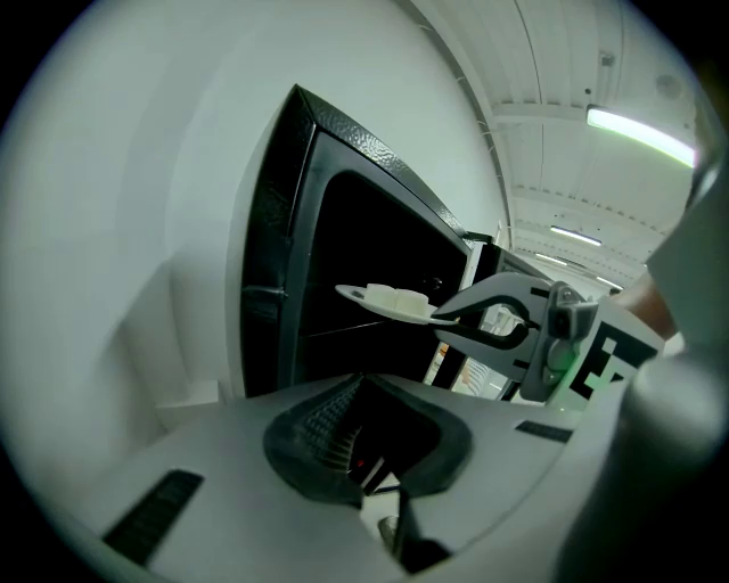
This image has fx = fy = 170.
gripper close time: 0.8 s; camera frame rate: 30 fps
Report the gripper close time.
0.8 s
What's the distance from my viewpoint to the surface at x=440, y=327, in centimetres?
About 16.3 cm
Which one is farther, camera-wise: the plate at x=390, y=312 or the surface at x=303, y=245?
The plate at x=390, y=312
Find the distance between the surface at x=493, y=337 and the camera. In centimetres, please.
About 13.8 cm
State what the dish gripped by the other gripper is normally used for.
Holding or serving food
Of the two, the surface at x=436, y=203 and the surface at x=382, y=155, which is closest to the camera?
The surface at x=382, y=155
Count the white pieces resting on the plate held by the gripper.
There are two white pieces on the plate.
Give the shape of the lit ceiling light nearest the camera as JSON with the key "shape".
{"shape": "long rectangle"}
